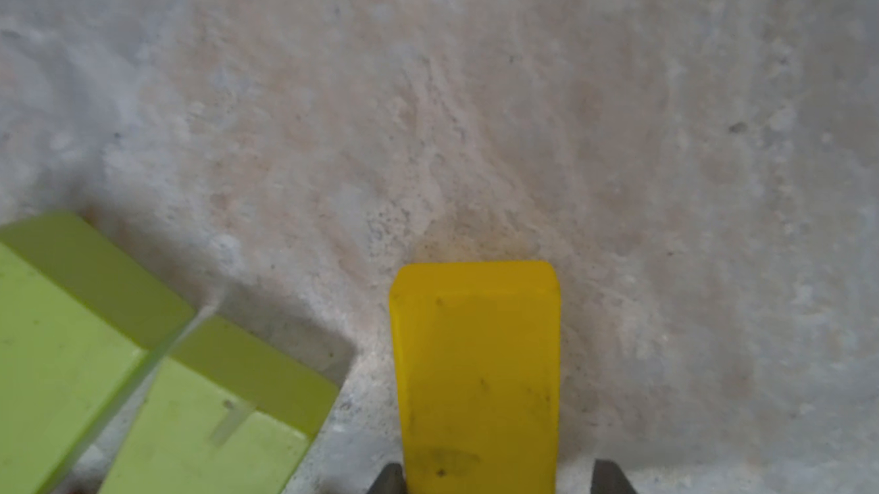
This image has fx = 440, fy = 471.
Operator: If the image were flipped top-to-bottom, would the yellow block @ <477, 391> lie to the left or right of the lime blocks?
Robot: right
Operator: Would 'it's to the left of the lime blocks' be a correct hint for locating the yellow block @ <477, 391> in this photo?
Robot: no
